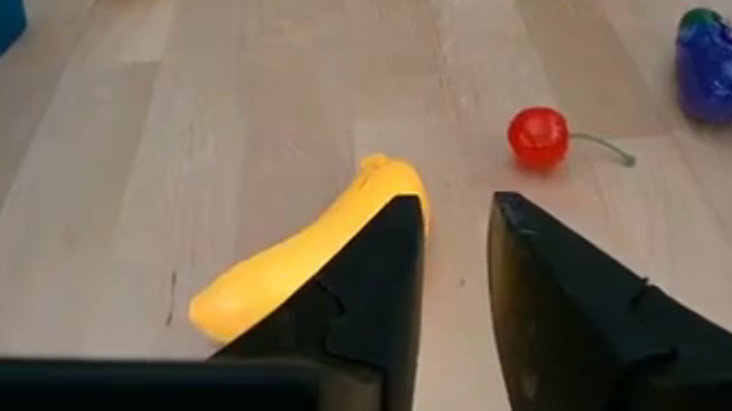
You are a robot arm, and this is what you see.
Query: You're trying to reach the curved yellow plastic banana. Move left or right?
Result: Left
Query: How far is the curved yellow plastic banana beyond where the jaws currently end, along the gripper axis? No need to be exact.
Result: 0.09 m
